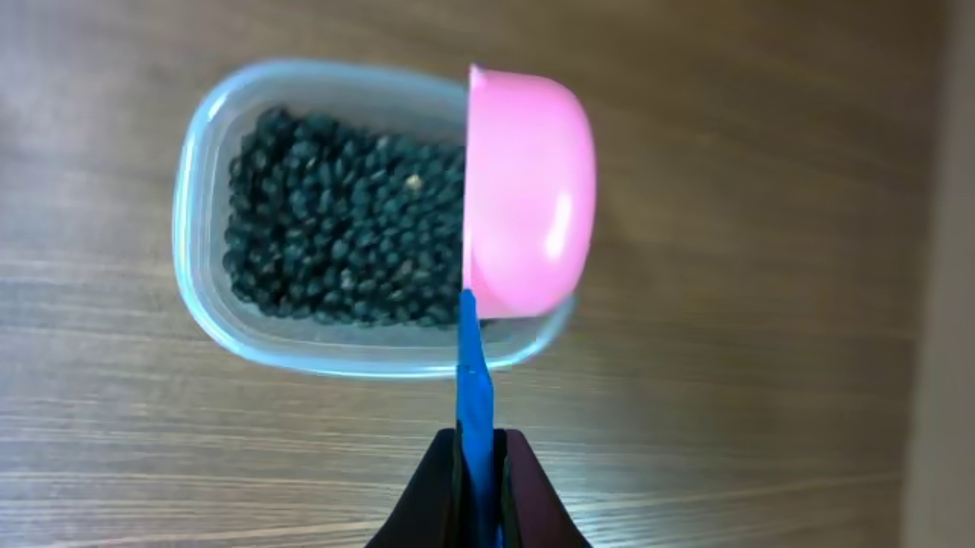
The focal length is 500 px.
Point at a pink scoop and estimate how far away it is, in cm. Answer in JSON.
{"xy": [529, 187], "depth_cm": 11.7}
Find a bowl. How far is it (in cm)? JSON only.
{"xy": [387, 99], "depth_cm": 20.0}
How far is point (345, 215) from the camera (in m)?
0.237
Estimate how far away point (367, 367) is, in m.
0.196
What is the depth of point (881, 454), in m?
0.423
